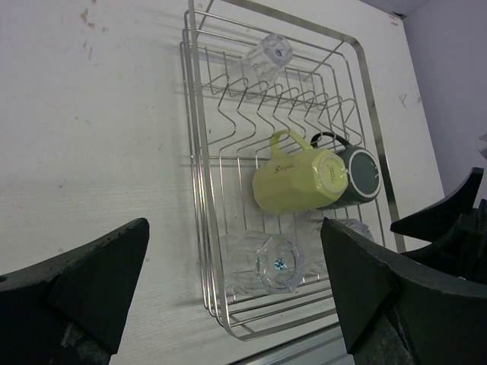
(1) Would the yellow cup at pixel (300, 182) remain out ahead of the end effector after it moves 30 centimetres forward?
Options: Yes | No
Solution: No
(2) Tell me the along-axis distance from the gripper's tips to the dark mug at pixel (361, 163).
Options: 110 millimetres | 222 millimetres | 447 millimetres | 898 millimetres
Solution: 222 millimetres
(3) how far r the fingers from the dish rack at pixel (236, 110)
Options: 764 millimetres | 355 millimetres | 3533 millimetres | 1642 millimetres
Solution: 355 millimetres
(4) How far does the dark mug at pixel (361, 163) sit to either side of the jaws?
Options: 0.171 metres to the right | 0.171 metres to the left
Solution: 0.171 metres to the right
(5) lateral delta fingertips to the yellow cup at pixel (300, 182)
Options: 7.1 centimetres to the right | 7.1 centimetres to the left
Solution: 7.1 centimetres to the right
